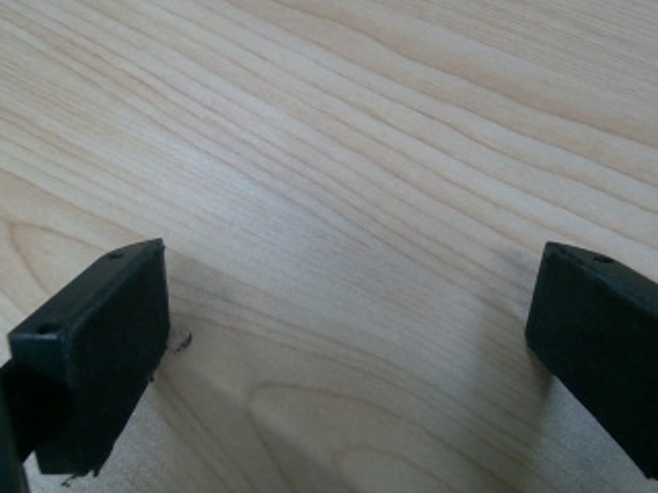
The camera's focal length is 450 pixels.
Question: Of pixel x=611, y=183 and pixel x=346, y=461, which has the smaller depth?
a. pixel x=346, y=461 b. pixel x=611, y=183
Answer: a.

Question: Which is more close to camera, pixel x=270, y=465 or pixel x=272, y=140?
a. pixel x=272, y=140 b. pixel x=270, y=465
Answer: b.

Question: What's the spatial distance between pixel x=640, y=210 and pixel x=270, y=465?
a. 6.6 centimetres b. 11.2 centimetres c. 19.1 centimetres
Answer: b.

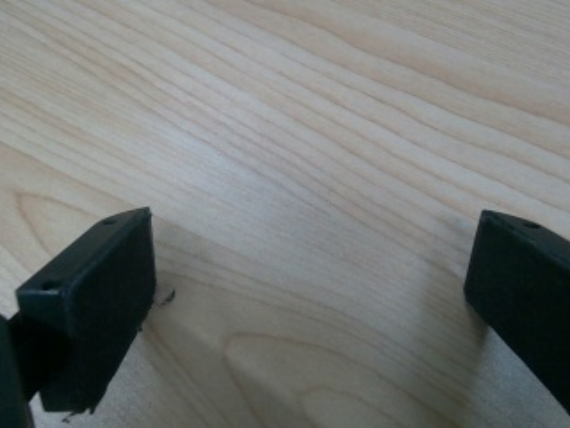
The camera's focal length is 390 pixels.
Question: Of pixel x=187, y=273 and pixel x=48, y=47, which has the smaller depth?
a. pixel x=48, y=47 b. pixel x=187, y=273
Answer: b.

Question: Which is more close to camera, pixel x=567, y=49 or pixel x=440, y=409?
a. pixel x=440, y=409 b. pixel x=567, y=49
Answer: a.

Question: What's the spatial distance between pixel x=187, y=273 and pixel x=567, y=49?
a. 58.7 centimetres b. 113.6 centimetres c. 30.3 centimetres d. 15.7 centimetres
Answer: d.

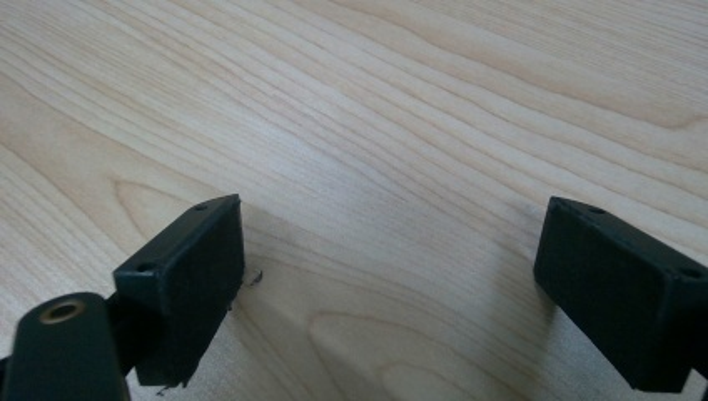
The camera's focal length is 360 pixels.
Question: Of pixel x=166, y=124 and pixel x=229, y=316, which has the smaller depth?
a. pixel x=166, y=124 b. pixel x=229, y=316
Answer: b.

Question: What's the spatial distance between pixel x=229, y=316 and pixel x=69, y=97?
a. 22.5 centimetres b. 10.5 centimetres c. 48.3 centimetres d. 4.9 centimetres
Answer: b.

